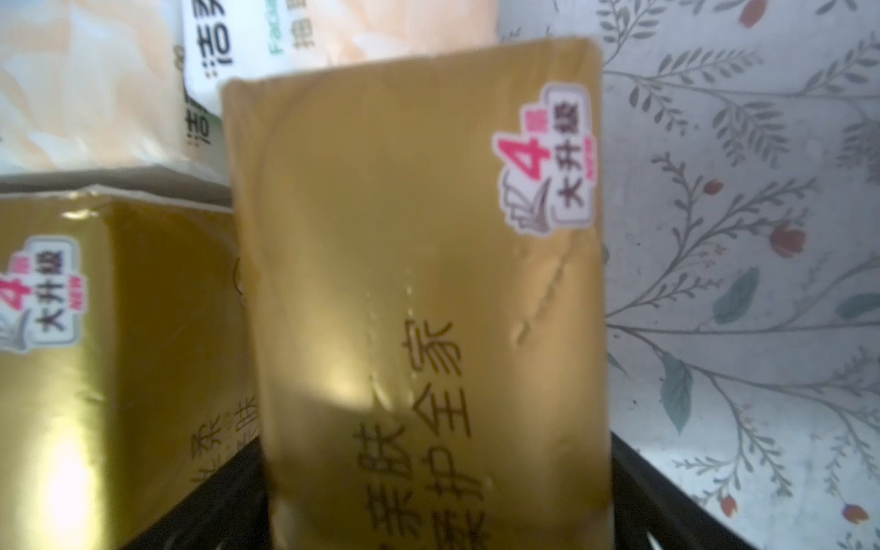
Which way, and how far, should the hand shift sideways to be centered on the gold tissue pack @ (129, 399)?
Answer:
8.2 cm to the left
